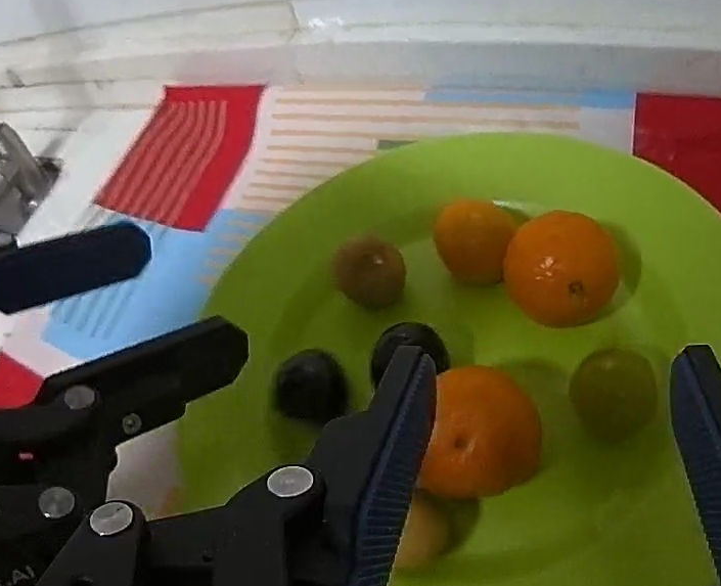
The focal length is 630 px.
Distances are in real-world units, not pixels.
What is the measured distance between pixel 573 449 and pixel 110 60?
1.249ft

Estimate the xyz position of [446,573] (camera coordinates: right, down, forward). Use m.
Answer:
(0.021, 0.085, 0.178)

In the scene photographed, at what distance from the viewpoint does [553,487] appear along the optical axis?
0.606 feet

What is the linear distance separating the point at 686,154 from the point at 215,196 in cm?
23.5

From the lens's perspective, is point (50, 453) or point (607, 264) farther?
point (607, 264)

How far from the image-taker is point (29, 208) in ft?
1.341

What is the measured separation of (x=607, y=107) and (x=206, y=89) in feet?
0.784

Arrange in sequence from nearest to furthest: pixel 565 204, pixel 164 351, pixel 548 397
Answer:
pixel 164 351, pixel 548 397, pixel 565 204

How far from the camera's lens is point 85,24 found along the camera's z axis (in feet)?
1.306

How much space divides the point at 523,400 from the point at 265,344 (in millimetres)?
109

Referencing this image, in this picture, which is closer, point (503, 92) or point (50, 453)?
point (50, 453)

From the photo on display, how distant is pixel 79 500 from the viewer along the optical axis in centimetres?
10.0

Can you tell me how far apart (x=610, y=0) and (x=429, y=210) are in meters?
0.128

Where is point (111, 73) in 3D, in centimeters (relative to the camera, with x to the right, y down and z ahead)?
(-18.5, -14.3, 40.6)

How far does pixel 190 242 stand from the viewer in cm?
31.2

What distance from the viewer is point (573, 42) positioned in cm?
25.8

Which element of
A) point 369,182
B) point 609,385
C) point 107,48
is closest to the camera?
point 609,385

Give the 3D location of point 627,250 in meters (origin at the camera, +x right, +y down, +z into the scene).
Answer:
(0.098, -0.015, 0.218)

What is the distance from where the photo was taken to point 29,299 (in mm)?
167

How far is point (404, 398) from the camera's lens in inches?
4.11

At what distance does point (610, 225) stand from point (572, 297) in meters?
0.050

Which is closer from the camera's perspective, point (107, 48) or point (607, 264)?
point (607, 264)

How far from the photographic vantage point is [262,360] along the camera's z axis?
0.242 meters
